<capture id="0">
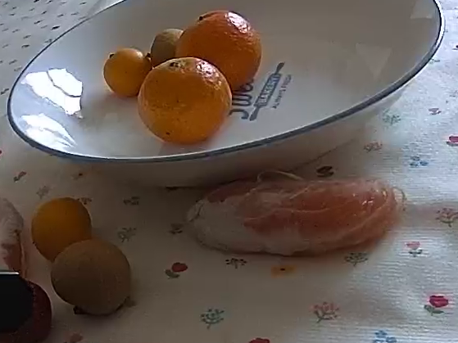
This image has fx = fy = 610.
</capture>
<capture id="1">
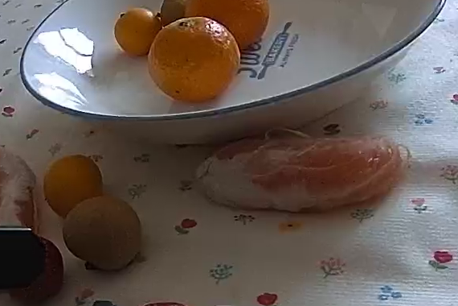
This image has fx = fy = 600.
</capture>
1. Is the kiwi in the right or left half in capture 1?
Left.
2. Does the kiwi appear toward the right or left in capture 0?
Left.
